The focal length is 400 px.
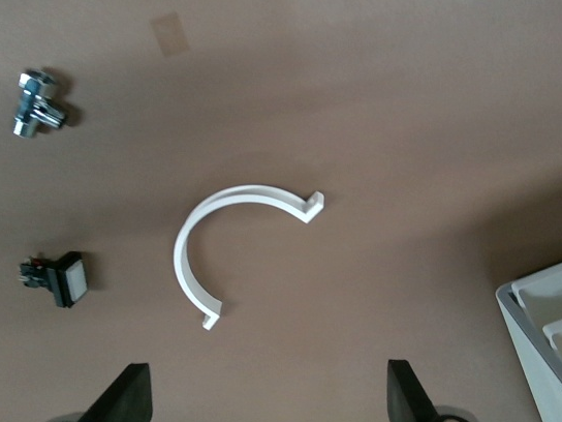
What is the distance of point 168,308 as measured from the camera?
45.9 cm

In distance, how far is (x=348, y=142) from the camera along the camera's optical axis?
37.0 cm

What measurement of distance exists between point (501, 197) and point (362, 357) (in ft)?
0.821

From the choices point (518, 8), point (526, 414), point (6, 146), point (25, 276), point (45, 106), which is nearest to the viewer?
point (518, 8)

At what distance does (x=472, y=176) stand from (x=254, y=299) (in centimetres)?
26.4

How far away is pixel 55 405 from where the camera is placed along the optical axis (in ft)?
1.745

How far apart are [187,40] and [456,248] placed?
0.331m

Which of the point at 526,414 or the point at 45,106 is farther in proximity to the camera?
the point at 526,414

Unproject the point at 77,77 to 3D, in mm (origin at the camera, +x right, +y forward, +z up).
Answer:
(-173, 349, 114)

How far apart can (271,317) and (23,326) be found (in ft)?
0.949

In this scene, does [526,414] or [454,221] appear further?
[526,414]

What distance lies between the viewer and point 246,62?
0.341 meters

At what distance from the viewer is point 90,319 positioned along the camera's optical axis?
467 mm

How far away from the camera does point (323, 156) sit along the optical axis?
37.7cm

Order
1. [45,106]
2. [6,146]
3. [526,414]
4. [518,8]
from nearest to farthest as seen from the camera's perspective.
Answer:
[518,8], [45,106], [6,146], [526,414]

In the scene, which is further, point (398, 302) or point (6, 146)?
point (398, 302)

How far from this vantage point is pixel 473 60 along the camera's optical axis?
33.7 cm

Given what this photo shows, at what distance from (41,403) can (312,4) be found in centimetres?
57.8

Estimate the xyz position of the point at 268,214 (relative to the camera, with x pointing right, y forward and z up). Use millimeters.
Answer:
(-13, 405, -4)

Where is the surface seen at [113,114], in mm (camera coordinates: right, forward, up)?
(-149, 362, 86)

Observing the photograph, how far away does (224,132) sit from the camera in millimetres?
368

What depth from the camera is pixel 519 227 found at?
16.00 inches

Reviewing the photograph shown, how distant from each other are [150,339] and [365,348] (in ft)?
0.851
